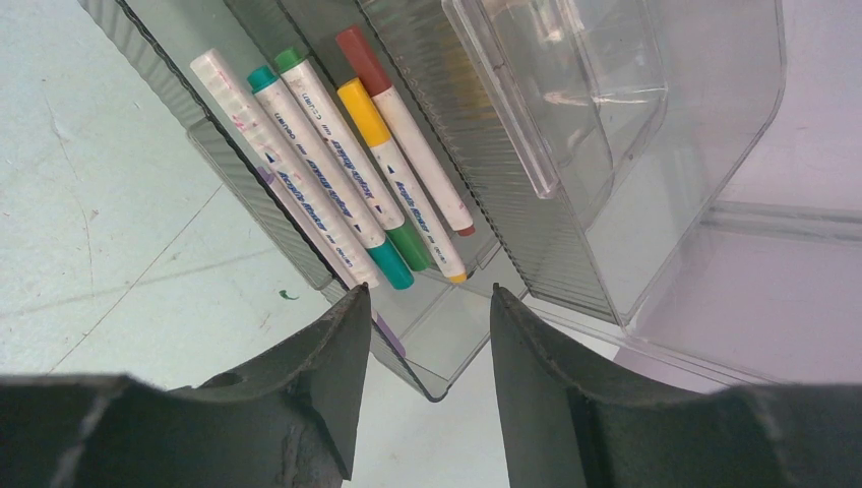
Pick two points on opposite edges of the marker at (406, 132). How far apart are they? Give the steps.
Physical span ≈ 11.9 cm
Endpoints: (345, 31), (469, 235)
Span in pixels = √((469 - 345)² + (235 - 31)²) = 239 px
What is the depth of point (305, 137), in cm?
18.4
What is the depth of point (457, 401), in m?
0.36
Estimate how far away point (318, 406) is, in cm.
7.8
